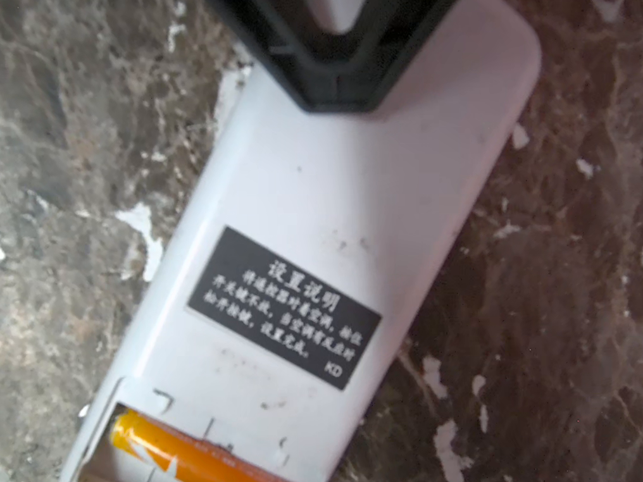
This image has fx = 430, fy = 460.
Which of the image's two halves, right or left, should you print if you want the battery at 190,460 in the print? left
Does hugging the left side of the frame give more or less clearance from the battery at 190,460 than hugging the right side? less
